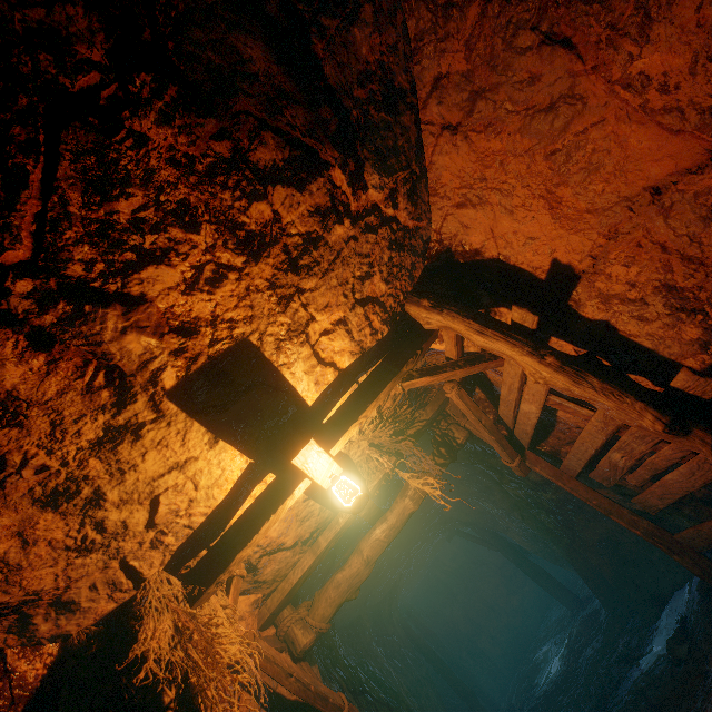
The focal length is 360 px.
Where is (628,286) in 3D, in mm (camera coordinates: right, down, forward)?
(2138, -547, 2799)

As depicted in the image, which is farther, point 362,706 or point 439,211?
point 362,706

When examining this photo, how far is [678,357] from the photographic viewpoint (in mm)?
2744

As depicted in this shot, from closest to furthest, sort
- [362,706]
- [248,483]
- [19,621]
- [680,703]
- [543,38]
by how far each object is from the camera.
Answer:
[543,38], [19,621], [248,483], [680,703], [362,706]

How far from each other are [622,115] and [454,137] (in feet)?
4.04

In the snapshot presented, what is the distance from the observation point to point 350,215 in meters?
2.88

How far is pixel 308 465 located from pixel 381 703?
668 cm

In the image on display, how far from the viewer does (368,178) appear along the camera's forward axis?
9.47 feet

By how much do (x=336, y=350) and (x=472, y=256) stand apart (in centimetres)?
178

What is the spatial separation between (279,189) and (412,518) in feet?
30.6

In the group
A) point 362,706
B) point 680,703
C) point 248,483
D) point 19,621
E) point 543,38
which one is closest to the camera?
point 543,38

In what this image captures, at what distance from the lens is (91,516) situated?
2457 millimetres

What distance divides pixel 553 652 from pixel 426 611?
634 cm

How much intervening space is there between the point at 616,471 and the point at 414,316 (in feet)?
9.64

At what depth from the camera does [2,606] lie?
227 cm

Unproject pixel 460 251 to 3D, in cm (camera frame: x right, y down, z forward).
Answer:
(113, -113, 388)

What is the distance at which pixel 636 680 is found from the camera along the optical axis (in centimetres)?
550

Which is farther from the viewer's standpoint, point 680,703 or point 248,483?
point 680,703

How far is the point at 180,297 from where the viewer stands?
6.84ft

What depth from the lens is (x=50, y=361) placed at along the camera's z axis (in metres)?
1.78

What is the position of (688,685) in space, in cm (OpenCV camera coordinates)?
(424, 421, 454)

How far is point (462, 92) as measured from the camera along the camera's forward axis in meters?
2.70

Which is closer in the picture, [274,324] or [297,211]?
[297,211]
